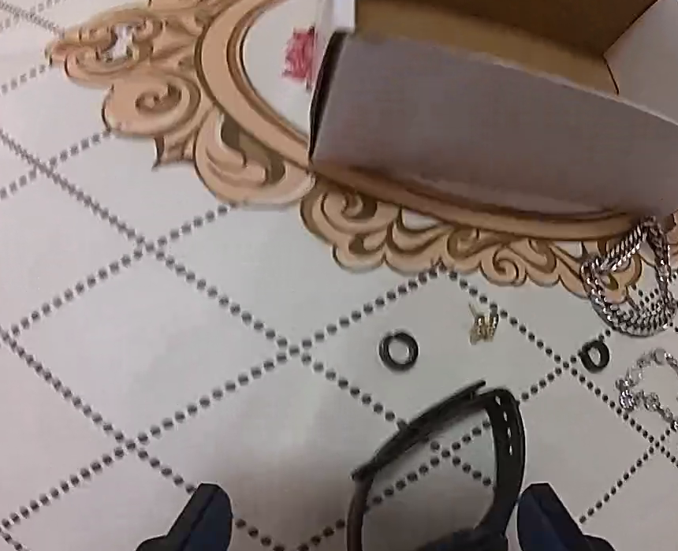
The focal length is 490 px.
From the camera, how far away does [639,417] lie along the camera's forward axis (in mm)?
176

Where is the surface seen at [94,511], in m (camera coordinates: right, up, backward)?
(-0.083, -0.073, -0.131)

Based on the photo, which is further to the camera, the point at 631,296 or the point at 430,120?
the point at 631,296

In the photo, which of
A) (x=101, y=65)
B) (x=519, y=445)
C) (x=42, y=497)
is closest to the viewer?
(x=42, y=497)

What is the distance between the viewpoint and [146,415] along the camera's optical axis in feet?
0.475

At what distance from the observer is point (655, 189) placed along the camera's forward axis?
18.4cm

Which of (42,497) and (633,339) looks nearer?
(42,497)

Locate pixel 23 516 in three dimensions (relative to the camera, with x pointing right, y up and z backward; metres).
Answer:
(-0.111, -0.076, -0.125)

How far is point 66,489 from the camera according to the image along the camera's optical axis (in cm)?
13.2

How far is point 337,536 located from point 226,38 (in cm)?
21.1

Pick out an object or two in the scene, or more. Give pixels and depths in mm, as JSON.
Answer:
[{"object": "white patterned table", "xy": [53, 338], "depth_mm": 147}, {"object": "black watch", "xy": [435, 496], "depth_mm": 152}]

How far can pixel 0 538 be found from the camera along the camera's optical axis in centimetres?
12.0

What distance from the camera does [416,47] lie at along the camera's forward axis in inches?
4.86

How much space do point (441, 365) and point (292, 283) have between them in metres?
0.060

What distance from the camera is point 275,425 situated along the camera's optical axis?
15.1cm

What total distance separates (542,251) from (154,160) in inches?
6.32

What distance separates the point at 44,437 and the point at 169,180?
0.336ft

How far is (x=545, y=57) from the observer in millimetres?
232
